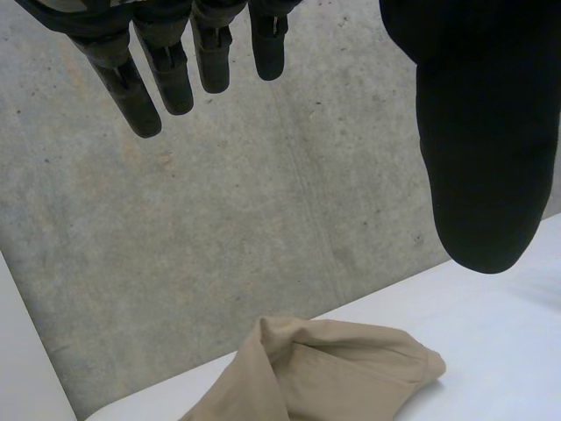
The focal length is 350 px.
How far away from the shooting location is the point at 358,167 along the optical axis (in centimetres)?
73.7

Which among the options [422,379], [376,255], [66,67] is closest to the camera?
[422,379]

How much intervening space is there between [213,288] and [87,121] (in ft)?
1.280

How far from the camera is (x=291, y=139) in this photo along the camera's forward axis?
702mm

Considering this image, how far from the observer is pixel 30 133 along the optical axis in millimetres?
603

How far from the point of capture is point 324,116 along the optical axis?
713 millimetres

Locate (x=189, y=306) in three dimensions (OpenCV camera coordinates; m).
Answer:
(-0.182, 0.185, 0.683)

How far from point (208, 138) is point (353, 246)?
37.8cm

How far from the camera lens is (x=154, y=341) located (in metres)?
0.674

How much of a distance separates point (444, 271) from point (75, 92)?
816 mm

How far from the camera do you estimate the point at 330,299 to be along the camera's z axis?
0.744 metres

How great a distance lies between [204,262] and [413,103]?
0.565m

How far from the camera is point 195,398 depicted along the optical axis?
581mm

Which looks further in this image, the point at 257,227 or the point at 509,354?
the point at 257,227

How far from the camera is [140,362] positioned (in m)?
0.670

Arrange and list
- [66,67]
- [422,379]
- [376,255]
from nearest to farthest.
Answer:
[422,379], [66,67], [376,255]

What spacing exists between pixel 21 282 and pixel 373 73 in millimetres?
799

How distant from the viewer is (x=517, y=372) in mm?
410

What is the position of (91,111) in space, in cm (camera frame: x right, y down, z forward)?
(-34.5, -18.5, 62.1)

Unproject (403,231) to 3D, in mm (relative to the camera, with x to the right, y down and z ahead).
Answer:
(274, 42, 770)

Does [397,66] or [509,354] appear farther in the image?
[397,66]

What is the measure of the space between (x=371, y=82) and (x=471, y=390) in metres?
0.589

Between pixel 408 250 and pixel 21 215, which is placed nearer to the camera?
pixel 21 215
